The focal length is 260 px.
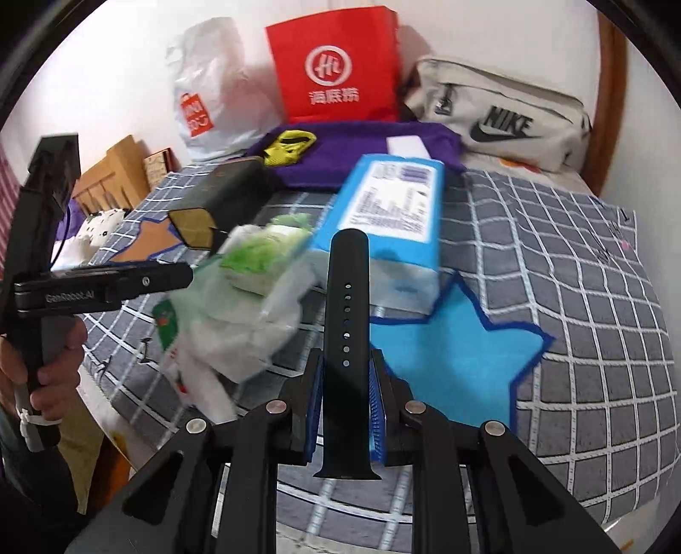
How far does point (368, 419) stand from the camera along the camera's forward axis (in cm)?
10.0

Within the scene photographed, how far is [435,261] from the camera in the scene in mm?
161

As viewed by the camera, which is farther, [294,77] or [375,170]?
[294,77]

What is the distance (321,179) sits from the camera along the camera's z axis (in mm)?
302

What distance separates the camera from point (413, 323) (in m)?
0.191

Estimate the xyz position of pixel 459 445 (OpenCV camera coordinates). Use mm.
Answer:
(34, 47, 63)

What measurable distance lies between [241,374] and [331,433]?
0.099 metres

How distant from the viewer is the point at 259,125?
1.456 feet

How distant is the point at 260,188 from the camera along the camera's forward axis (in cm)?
30.5

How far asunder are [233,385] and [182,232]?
20.7cm

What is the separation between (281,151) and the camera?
0.375m

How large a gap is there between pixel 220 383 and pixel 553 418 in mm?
240

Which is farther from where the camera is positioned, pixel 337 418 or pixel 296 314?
pixel 296 314

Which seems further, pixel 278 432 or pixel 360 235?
pixel 360 235

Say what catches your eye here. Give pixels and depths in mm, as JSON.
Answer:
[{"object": "black watch strap", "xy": [347, 298], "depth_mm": 121}]

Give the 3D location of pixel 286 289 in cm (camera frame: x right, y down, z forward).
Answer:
(-4.1, 0.0, 17.7)

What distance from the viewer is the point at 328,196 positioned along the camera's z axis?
12.41 inches

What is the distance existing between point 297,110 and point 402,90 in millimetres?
214
